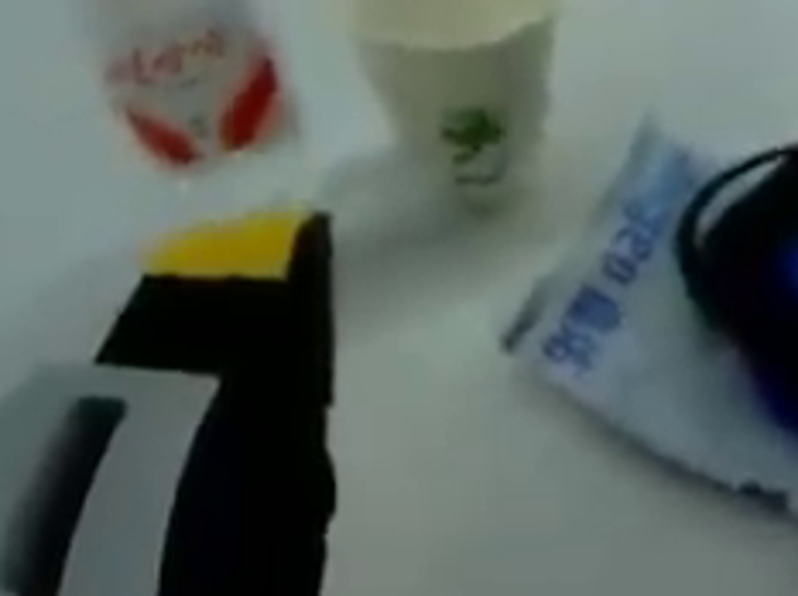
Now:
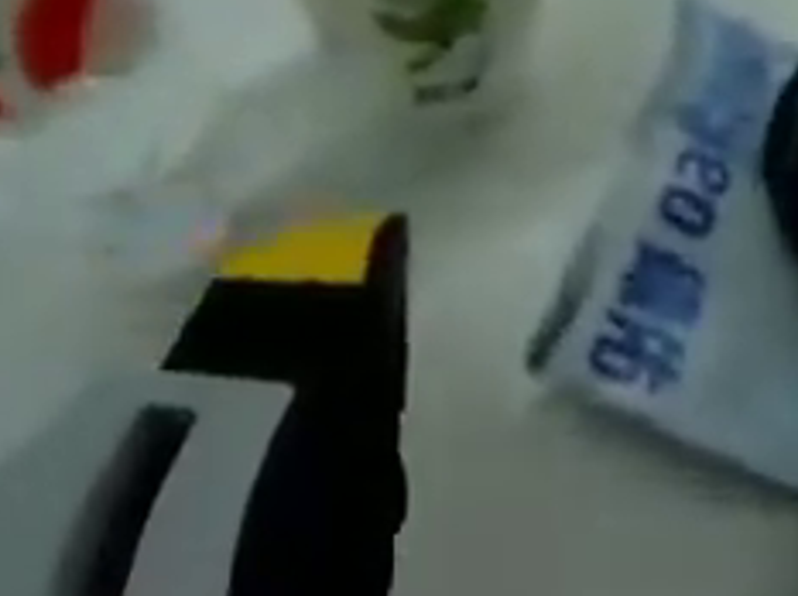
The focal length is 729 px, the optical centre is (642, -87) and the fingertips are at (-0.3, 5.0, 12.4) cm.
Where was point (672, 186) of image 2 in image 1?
[610, 252]
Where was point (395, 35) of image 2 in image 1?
[449, 141]
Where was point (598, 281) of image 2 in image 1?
[551, 304]
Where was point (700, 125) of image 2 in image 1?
[639, 214]
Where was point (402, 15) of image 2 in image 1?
[455, 129]
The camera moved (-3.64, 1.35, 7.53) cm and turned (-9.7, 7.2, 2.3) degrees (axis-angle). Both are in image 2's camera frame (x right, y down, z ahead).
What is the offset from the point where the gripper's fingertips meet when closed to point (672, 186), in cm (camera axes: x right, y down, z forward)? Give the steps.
Match in image 1: (610, 252)
Lens distortion: large, but it mostly cancels out here
Corrected for the turn = (610, 252) rotated by (9.7, -7.2, -2.3) degrees = (532, 117)
Parallax in x = 532 − 672 = -140 px
Pixels from centre = 532 − 642 = -110 px
Depth = (focal length × move right − pixels from centre × move ahead) / parallax = (729 × (-3.64) − (-110) × 7.53) / (-140) = (-2653.56 − (-828.3)) / (-140) = -1825.26 / (-140) = 13.0 cm
Right of the camera ≈ 0.6 cm
Down from the camera ≈ 5.1 cm
Offset = (right, down, depth) − fingertips = (0.6, 5.1, 13.0) − (-0.3, 5.0, 12.4) = (0.9, 0.1, 0.6) cm
Would closing now pinch that exact spot? maybe
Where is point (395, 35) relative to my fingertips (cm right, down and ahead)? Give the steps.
Match in image 1: (449, 141)
Lens distortion: too large to triangulate
Depth by eye ≈ 13.4 cm
Right of the camera ≈ -4.8 cm
Down from the camera ≈ 2.4 cm
Offset = (right, down, depth) − fingertips = (-4.8, 2.4, 13.4) − (-0.3, 5.0, 12.4) = (-4.5, -2.6, 1.0) cm
Would closing now pinch that exact spot? no
